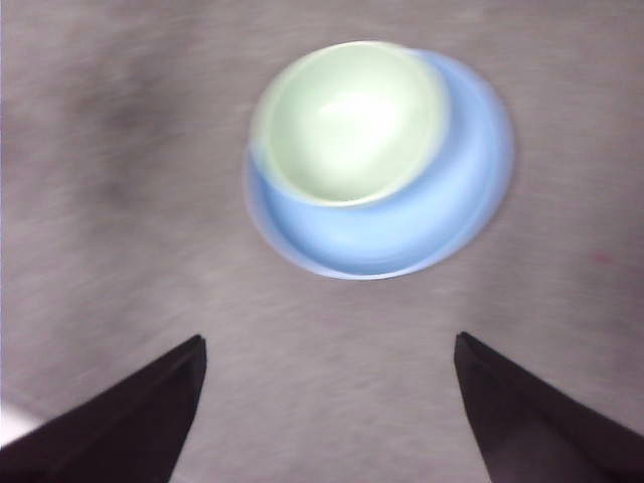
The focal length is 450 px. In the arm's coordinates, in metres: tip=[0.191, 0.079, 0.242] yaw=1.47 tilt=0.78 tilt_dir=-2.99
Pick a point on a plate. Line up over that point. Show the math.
Plate: pixel (422, 226)
Going straight down, the gripper lands at: (400, 394)
Offset right in the image ~ 0.024 m
Offset up in the image ~ 0.125 m
Image right, in the arm's axes = (cos(yaw), sin(yaw)) = (cos(1.47), sin(1.47)) = (0.101, 0.995)
Image up, in the arm's axes = (-sin(yaw), cos(yaw)) = (-0.995, 0.101)
Move = offset right * image right + offset up * image up = 0.024 * (0.101, 0.995) + 0.125 * (-0.995, 0.101) = (-0.122, 0.037) m
Goal = tip + move = (0.191, 0.079) + (-0.122, 0.037) = (0.069, 0.116) m
Distance to move = sqrt((-0.122)**2 + 0.037**2) = 0.127 m
Lined up before moving (within 0.02 m)? 0.127 >= 0.02, so no
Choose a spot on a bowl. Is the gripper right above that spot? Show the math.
Bowl: pixel (348, 121)
Going straight down, the gripper lands at: (400, 394)
Offset right in the image ~ -0.034 m
Offset up in the image ~ 0.229 m
Image right, in the arm's axes = (cos(yaw), sin(yaw)) = (cos(1.47), sin(1.47)) = (0.101, 0.995)
Image up, in the arm's axes = (-sin(yaw), cos(yaw)) = (-0.995, 0.101)
Move = offset right * image right + offset up * image up = -0.034 * (0.101, 0.995) + 0.229 * (-0.995, 0.101) = (-0.231, -0.011) m
Goal = tip + move = (0.191, 0.079) + (-0.231, -0.011) = (-0.040, 0.068) m
Distance to move = sqrt((-0.231)**2 + (-0.011)**2) = 0.231 m
Lined up (within 0.02 m)? 0.231 >= 0.02, so no
